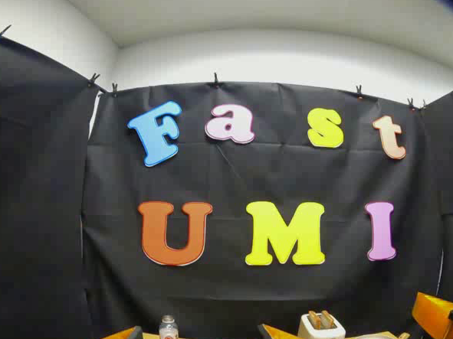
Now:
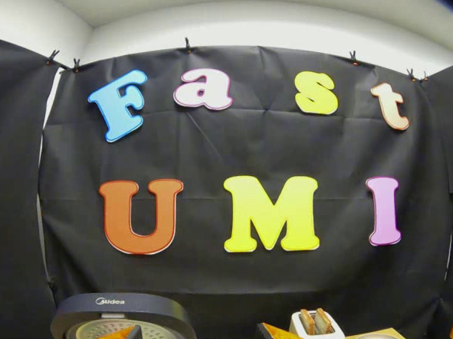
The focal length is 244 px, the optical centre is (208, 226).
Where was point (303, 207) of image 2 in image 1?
[312, 228]
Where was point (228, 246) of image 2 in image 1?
[249, 259]
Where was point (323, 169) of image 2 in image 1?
[329, 196]
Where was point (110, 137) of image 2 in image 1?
[149, 162]
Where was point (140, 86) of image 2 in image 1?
[175, 117]
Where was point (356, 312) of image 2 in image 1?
[357, 317]
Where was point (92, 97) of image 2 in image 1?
[131, 123]
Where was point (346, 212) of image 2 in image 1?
[348, 232]
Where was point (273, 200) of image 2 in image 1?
[286, 222]
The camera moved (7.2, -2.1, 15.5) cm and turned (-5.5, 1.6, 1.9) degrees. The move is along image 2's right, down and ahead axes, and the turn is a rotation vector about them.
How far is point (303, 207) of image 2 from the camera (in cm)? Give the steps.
Match in image 1: (312, 228)
Lens distortion: too large to triangulate
Depth ~ 81.4 cm
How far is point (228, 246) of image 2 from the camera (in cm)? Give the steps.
Match in image 1: (249, 259)
Lens distortion: too large to triangulate
Depth ~ 84.8 cm
